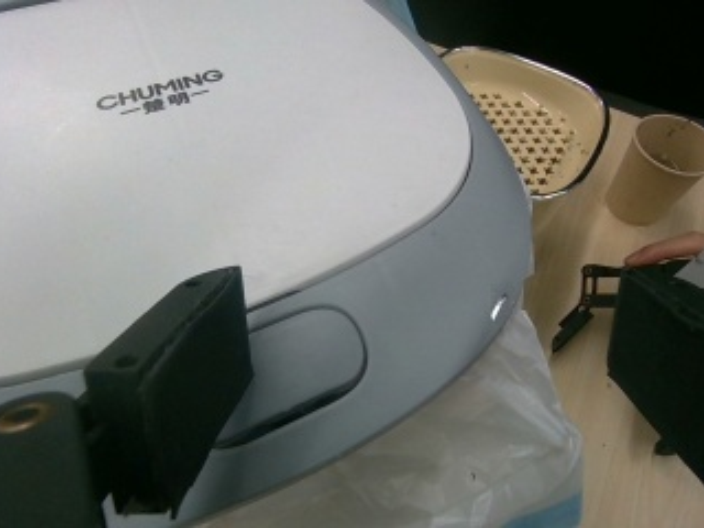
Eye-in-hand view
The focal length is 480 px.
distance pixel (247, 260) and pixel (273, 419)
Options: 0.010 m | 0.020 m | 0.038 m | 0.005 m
0.038 m
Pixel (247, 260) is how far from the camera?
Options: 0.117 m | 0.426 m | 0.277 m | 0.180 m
0.117 m
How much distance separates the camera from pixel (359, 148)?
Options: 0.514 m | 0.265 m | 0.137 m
0.137 m
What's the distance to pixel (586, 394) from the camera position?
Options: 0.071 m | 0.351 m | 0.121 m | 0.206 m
0.351 m
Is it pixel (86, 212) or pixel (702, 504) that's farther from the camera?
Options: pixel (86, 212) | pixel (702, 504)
pixel (702, 504)
